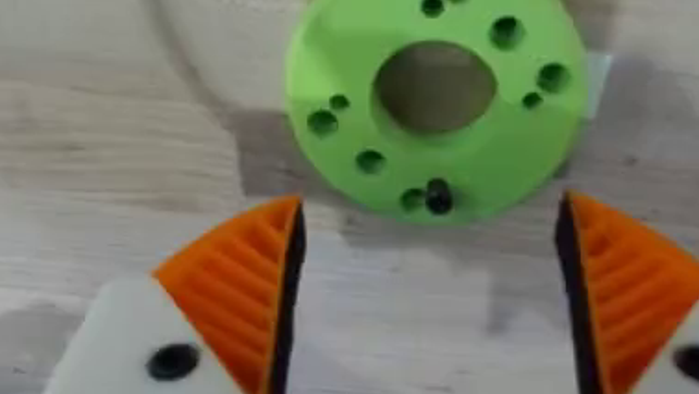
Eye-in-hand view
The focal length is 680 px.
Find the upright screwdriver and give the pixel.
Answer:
I don't see the upright screwdriver anywhere in the frame.
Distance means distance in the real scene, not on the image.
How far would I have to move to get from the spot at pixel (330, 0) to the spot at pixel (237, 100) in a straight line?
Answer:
I get 2.2 inches.
